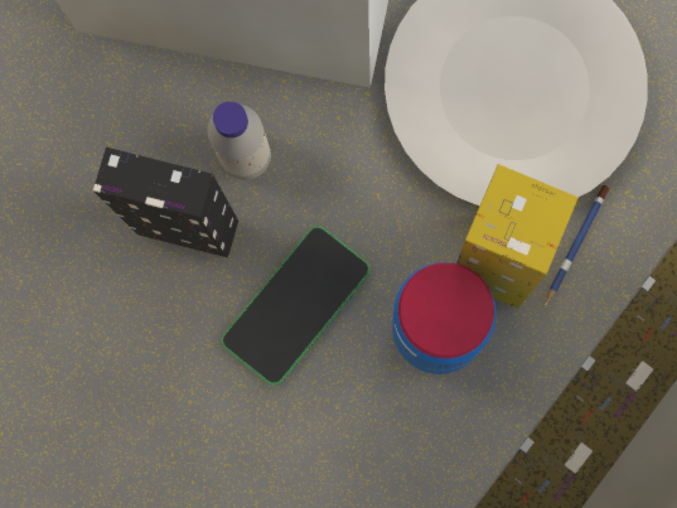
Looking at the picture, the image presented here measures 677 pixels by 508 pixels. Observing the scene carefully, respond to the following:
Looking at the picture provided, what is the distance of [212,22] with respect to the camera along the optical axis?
1.08 metres

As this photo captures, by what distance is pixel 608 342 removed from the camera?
1.87 m

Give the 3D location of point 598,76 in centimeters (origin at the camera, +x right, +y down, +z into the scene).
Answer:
(25.8, -17.6, 115.9)

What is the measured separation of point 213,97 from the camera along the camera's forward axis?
46.28 inches

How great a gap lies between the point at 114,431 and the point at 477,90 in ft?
1.59

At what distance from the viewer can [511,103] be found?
116.0cm

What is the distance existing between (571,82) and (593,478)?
0.87 metres

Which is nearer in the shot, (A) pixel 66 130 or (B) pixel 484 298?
(B) pixel 484 298

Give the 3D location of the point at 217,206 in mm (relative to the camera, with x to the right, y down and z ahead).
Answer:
(-105, -42, 1027)

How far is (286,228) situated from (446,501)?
0.998 ft

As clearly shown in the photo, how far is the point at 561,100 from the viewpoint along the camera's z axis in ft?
3.80

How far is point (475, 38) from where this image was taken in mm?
1174

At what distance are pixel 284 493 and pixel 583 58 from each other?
518mm

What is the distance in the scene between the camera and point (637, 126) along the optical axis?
44.73 inches

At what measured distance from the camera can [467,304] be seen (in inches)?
39.19

